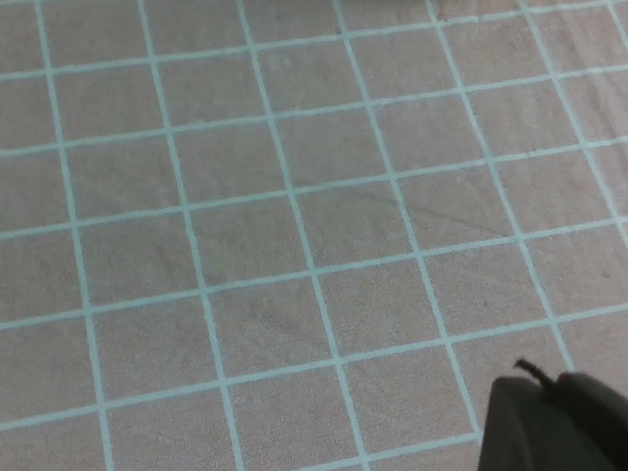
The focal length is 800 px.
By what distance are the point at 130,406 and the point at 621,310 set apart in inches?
8.54

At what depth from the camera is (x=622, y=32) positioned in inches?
17.32

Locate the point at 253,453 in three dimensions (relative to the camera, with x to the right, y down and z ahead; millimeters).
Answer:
(-23, 84, 305)

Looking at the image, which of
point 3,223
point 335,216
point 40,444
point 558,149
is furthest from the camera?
point 558,149

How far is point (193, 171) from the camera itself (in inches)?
13.84

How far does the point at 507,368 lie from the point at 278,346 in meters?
0.096

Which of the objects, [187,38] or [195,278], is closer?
[195,278]

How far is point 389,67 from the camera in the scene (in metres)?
0.398

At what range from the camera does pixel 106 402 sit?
11.87 inches

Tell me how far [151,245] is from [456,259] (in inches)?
5.27

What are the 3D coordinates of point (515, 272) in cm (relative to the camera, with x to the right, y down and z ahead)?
(8.8, 1.6, 36.4)

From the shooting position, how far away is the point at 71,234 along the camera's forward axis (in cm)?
32.7

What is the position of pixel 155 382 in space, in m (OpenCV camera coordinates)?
(-0.062, 0.058, 0.309)

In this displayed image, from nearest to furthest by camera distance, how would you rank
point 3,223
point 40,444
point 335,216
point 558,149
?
point 40,444 → point 3,223 → point 335,216 → point 558,149

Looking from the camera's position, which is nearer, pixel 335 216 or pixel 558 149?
pixel 335 216

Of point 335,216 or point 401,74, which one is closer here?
point 335,216

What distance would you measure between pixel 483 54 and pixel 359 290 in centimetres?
14.9

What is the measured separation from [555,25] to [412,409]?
225mm

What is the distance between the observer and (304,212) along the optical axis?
1.161 ft

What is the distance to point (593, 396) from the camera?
10.9 centimetres

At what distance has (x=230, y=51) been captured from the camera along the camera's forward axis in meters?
0.383

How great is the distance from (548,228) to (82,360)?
21.6 cm

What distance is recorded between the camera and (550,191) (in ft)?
1.267
